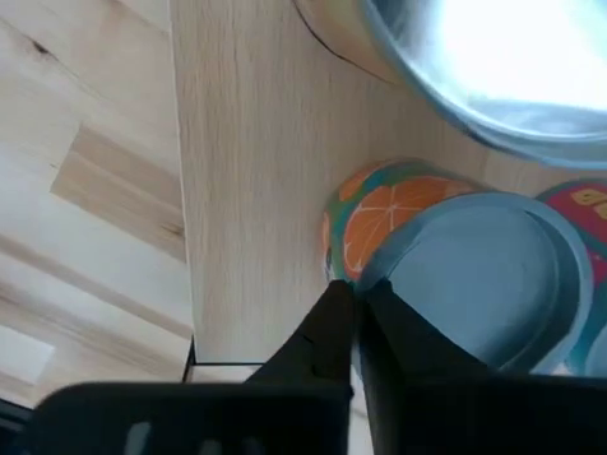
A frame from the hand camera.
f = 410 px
Find a red-labelled can. Give the pixel, then the depth in centimetres.
column 597, row 207, 14.7 centimetres

